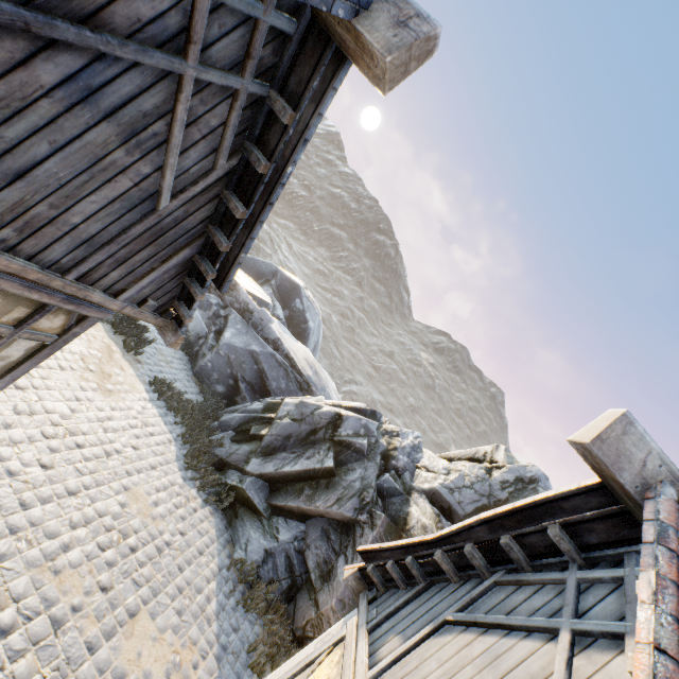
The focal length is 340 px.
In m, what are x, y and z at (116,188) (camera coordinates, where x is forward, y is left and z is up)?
(2.46, 1.62, 1.10)

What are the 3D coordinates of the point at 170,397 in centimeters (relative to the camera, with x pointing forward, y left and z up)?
(929, 463, -158)

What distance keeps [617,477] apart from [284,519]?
8.16 metres

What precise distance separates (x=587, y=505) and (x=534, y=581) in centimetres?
76

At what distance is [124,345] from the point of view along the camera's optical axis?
9219 mm

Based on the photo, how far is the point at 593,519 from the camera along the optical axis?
245 cm

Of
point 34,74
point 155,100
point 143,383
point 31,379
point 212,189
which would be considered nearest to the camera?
point 34,74

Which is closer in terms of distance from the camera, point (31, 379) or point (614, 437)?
point (614, 437)

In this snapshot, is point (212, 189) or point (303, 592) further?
point (303, 592)

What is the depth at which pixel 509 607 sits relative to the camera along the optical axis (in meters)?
2.62

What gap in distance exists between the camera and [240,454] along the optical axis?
31.1ft

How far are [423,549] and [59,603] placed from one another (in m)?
4.51

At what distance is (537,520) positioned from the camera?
272 centimetres

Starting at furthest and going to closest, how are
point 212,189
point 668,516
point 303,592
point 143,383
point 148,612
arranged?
1. point 143,383
2. point 303,592
3. point 148,612
4. point 212,189
5. point 668,516

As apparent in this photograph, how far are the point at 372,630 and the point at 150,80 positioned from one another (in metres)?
5.02

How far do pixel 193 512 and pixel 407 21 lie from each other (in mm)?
8612

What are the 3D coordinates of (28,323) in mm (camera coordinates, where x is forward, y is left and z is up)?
(2891, 2651, 140)

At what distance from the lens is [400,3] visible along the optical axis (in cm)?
198

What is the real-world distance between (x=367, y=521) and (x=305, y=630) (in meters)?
2.53

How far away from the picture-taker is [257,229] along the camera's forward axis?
3158mm

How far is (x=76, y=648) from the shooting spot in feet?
13.3

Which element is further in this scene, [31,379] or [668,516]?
[31,379]

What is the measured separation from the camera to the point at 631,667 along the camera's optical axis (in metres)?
1.49
